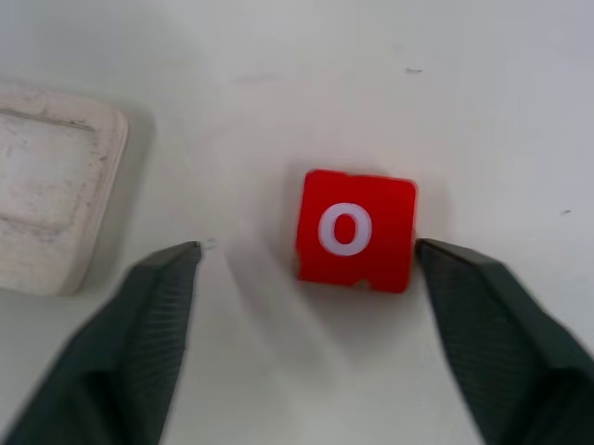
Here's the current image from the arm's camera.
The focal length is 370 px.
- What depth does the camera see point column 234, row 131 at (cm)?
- 11.8 cm
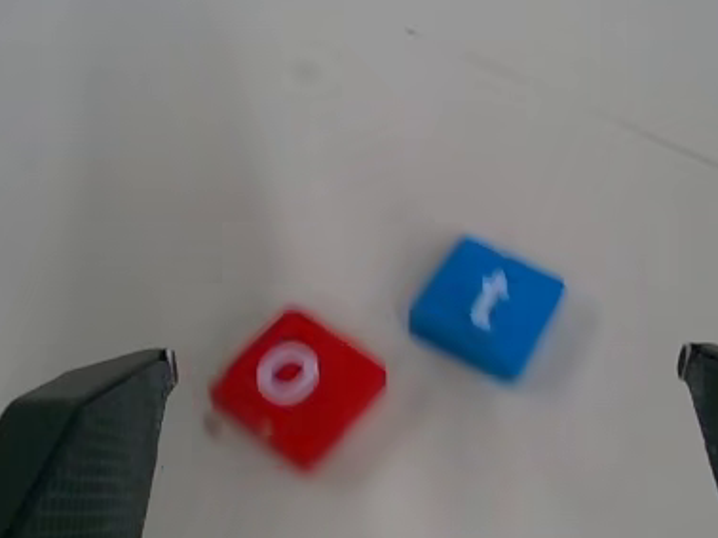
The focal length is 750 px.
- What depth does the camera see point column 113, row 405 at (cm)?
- 8.2 cm
